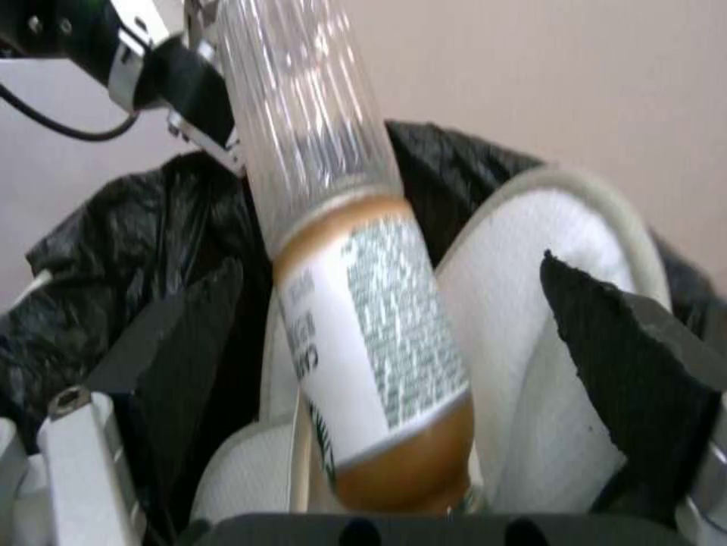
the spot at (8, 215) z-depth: 644 millimeters
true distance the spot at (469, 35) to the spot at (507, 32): 67 millimeters
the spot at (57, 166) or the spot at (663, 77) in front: The spot at (663, 77)
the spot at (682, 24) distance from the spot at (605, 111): 108 millimeters
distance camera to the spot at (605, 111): 555 millimeters
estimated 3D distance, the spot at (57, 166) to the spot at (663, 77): 990 millimeters
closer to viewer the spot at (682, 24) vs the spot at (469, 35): The spot at (682, 24)
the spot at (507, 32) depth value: 612 millimeters
